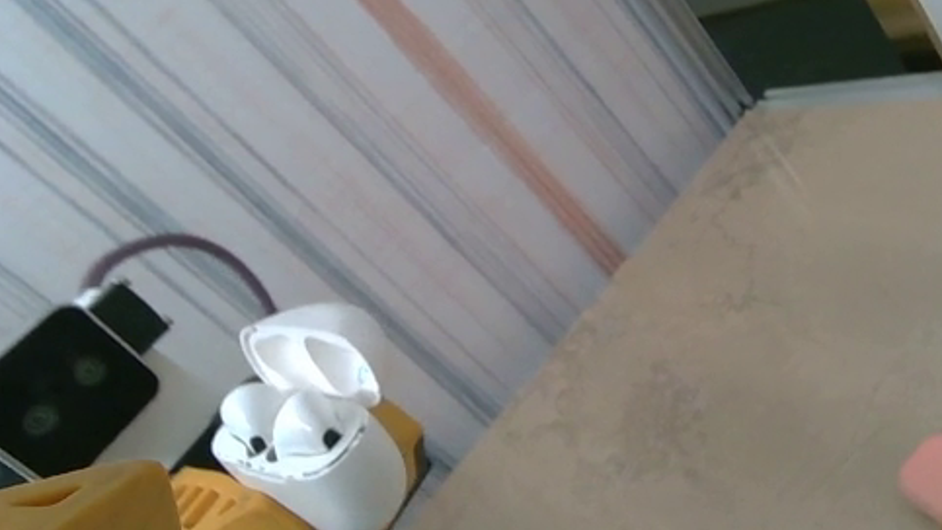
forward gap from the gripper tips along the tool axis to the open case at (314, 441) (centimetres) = 5.3
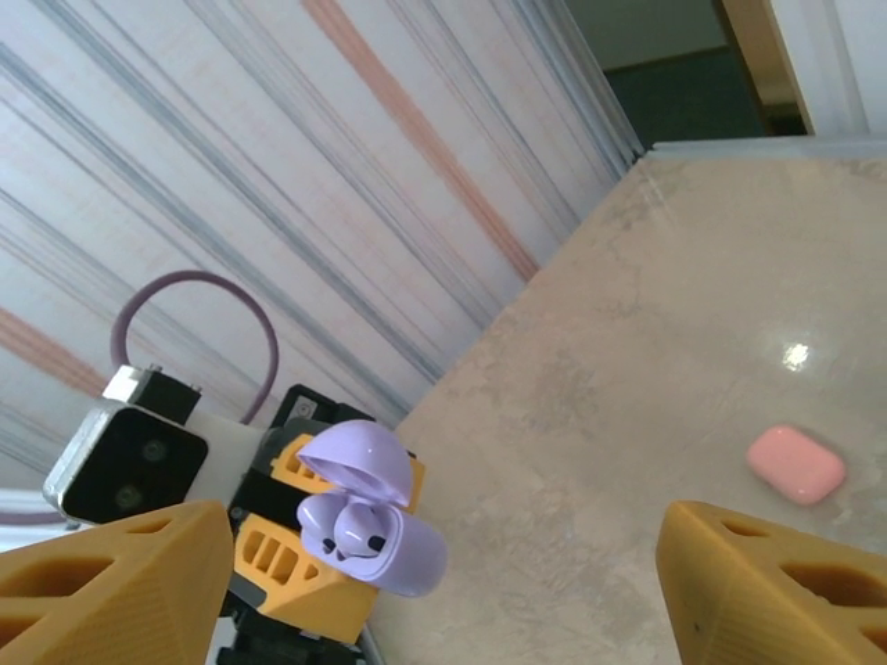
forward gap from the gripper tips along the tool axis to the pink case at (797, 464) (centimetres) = 23.8
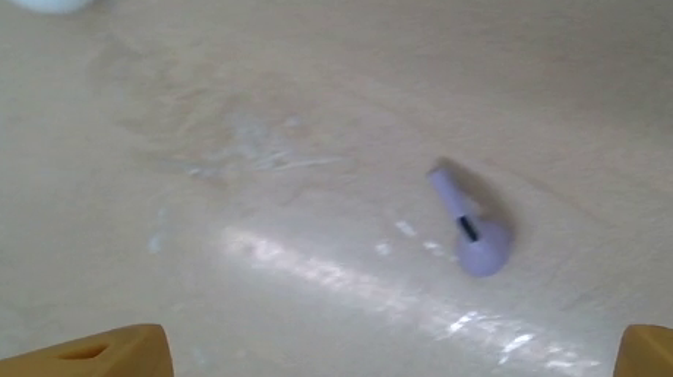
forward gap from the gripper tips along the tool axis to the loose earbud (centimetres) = 5.8
